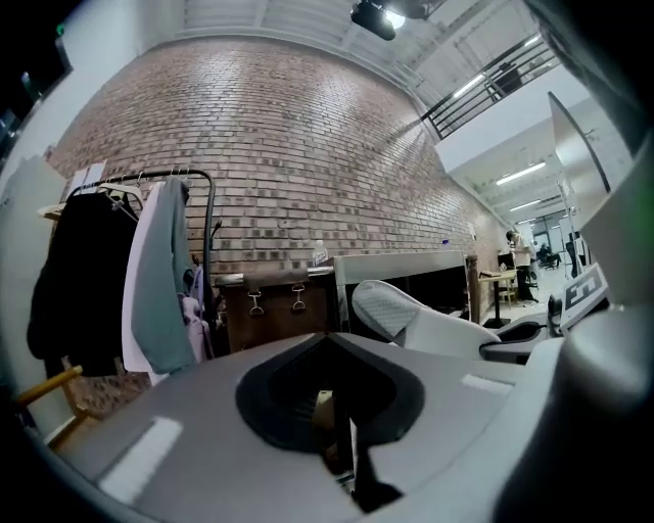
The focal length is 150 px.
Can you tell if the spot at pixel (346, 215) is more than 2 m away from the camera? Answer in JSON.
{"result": false}
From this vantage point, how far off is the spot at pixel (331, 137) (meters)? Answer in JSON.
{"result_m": 1.122}
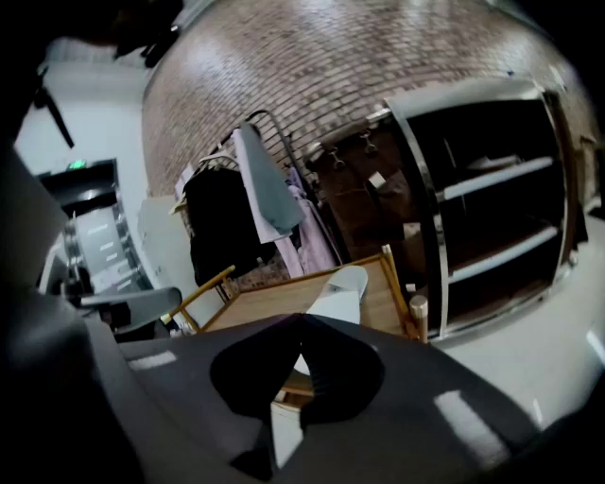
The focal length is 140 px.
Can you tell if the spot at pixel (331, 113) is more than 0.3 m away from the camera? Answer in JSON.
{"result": true}
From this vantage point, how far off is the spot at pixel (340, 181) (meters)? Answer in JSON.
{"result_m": 0.424}
